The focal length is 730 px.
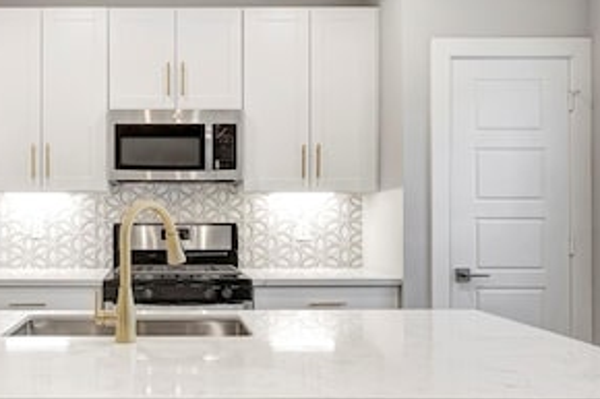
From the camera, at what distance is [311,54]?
4117 millimetres

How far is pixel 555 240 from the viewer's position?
3.91 metres

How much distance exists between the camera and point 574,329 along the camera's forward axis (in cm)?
392

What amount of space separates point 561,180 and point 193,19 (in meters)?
2.08

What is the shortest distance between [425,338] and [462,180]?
6.36 ft

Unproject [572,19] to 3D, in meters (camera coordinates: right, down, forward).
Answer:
(1.33, -0.91, 3.94)

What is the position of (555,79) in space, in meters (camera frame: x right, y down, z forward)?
(1.24, -0.60, 3.92)

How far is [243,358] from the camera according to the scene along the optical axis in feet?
5.51

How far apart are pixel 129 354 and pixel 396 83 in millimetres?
2587

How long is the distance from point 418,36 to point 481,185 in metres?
0.81

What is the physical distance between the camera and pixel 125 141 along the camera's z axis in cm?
389

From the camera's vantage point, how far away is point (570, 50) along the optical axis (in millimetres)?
3911

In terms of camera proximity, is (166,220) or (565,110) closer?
(166,220)

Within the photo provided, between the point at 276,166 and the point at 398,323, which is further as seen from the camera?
the point at 276,166

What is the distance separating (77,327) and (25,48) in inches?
86.9

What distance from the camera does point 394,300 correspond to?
3867 millimetres

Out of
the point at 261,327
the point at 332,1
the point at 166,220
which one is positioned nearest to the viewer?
the point at 166,220

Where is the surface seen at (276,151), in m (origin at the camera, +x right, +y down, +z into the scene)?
(-0.15, -0.27, 4.09)

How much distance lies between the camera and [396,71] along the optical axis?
12.8ft

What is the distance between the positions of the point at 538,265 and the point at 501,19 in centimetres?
125

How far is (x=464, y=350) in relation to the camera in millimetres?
1862

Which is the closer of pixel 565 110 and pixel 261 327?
pixel 261 327

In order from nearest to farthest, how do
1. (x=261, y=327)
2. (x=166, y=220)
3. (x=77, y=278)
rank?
(x=166, y=220)
(x=261, y=327)
(x=77, y=278)
